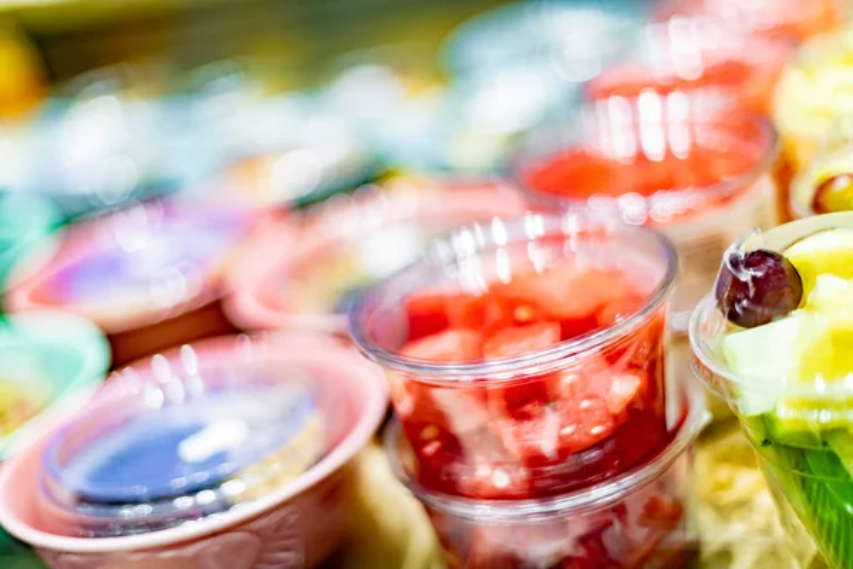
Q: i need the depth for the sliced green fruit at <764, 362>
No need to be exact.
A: 17 inches
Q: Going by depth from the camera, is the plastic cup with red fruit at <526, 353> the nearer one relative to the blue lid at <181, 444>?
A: Yes
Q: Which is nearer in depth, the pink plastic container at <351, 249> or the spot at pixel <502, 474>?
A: The spot at pixel <502, 474>
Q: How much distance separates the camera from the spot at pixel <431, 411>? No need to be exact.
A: 19 inches
